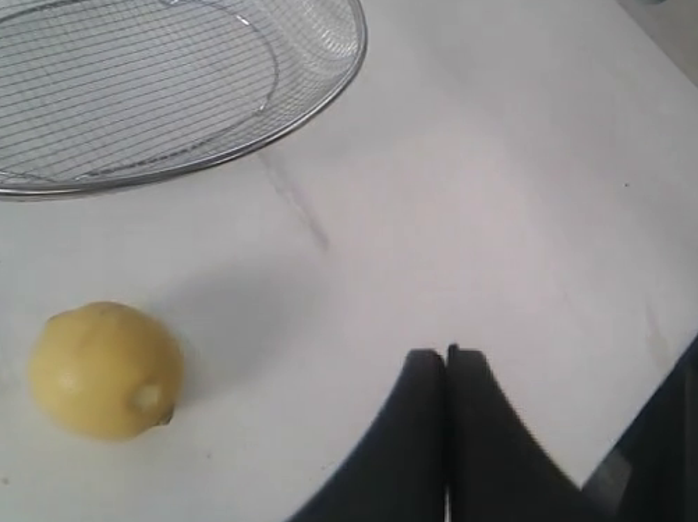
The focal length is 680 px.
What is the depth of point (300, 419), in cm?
35.8
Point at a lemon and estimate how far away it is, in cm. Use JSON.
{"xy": [105, 365], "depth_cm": 28.0}
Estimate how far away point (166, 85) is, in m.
0.434
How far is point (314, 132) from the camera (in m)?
0.477
